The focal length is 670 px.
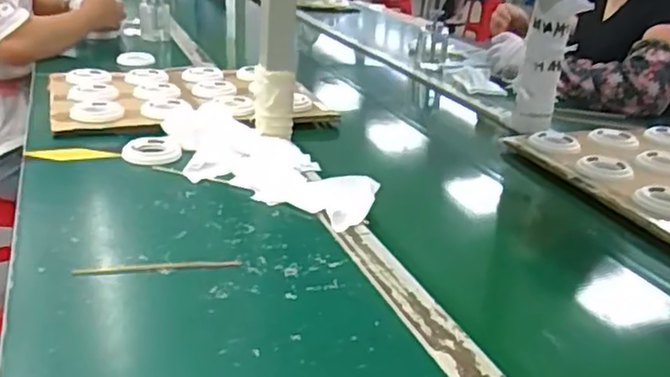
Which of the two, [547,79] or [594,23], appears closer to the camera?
[547,79]

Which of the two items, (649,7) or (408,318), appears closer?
(408,318)

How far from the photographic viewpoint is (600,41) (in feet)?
5.407

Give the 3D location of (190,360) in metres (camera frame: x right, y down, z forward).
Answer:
(-0.105, 0.125, 0.483)

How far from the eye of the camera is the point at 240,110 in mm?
1056

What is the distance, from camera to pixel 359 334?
1.742ft

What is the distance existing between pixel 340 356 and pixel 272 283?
0.405 ft

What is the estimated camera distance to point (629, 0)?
161.4cm

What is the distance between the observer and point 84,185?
2.614ft

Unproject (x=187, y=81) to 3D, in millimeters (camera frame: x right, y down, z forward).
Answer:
(-273, -198, 1233)

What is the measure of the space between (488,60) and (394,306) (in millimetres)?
1157

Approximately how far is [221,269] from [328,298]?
0.108 m

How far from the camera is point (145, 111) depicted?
3.333ft

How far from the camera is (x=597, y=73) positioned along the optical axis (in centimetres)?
137.7

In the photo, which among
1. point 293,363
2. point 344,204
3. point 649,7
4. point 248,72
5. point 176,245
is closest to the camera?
point 293,363

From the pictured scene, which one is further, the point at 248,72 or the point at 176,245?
the point at 248,72

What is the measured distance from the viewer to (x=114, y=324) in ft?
1.709

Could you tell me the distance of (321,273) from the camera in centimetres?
62.3

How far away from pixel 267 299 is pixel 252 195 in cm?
23.1

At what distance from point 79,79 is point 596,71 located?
39.92 inches

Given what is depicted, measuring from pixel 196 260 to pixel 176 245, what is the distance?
0.036m

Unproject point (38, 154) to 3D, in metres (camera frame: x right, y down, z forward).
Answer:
(-0.383, -0.044, 0.859)

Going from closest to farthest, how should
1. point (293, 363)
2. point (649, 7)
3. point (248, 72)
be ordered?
1. point (293, 363)
2. point (248, 72)
3. point (649, 7)
